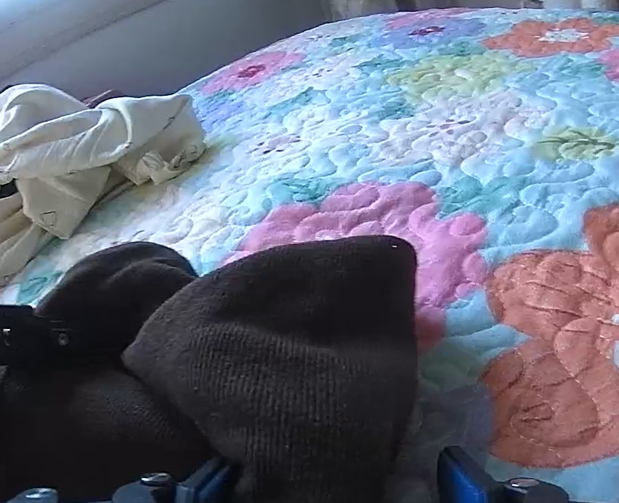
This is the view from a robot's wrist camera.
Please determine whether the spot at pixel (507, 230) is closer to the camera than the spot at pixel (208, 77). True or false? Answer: True
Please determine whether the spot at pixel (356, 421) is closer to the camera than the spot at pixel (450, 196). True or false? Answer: True
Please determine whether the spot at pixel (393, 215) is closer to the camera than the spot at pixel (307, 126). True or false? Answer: True
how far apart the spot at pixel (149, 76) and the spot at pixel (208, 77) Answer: Around 14.2 inches
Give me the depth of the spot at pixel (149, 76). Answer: Around 44.3 inches
